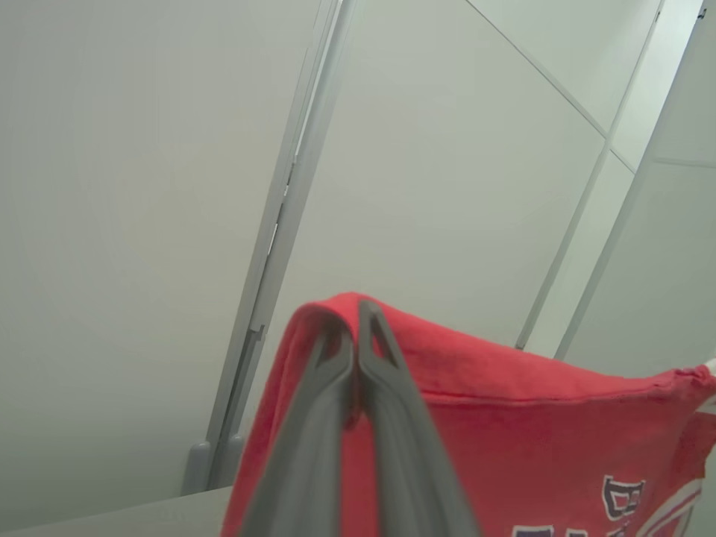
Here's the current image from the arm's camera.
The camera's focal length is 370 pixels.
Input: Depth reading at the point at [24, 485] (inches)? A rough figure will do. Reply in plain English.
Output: Roughly 21 in from the viewpoint.
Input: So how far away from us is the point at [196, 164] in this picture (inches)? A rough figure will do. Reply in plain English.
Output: 22 in or so.
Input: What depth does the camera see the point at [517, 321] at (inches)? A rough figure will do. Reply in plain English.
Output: Around 51 in.
